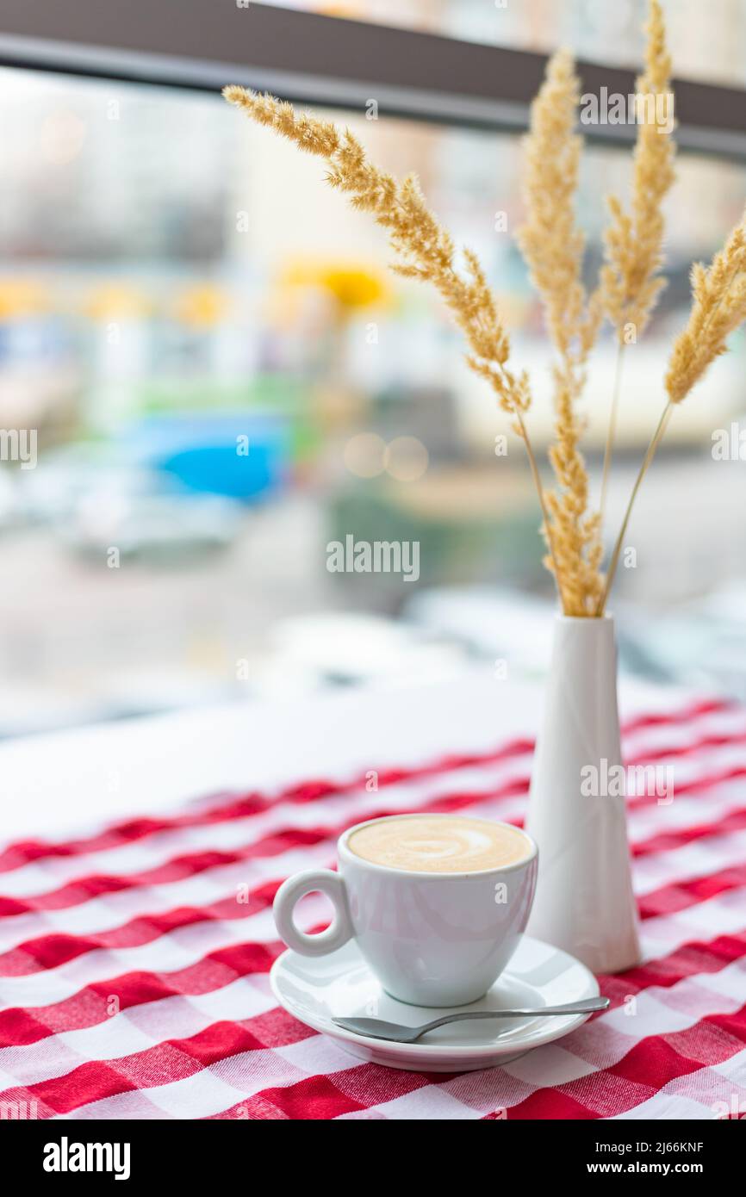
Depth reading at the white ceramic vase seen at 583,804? 92.1 centimetres
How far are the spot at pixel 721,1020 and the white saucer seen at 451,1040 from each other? 14.6 centimetres
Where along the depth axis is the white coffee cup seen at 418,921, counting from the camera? 81.1 centimetres
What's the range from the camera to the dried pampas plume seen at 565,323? 91.8 centimetres
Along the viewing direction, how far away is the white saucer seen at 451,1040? 81.2 centimetres
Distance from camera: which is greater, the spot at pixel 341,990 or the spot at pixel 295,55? the spot at pixel 295,55
